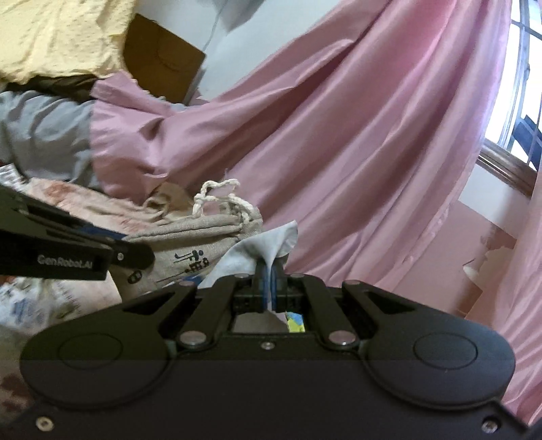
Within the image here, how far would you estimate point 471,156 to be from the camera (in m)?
0.492

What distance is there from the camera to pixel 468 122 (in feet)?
1.559

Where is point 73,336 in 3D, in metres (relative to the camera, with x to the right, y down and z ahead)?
(-0.055, 0.033, 0.047)

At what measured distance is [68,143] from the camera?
0.362 meters

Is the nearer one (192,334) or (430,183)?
(192,334)

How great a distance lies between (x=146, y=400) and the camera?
0.119ft

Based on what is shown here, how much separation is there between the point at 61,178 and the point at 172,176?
0.254 m

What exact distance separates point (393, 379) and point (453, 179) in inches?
24.80

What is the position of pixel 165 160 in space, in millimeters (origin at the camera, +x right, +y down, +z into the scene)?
(-227, -116, 489)

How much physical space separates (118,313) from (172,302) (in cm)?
1.8

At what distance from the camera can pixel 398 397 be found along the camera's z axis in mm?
38

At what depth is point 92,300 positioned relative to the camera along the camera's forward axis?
0.820 ft

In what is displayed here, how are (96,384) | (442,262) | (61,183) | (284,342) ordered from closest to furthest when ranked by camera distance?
(96,384), (284,342), (61,183), (442,262)

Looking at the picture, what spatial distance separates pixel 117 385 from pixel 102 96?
0.572 metres

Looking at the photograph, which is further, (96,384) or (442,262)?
(442,262)

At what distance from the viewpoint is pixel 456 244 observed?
54.4cm

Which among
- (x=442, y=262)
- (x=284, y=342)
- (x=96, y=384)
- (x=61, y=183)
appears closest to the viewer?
(x=96, y=384)

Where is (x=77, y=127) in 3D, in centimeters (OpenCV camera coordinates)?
(-39.2, -17.7, 36.7)

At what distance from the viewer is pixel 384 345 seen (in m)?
0.052

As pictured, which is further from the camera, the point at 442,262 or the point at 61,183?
the point at 442,262

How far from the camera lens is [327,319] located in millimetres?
66

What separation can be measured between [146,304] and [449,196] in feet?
2.107

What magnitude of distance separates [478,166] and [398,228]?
0.339m
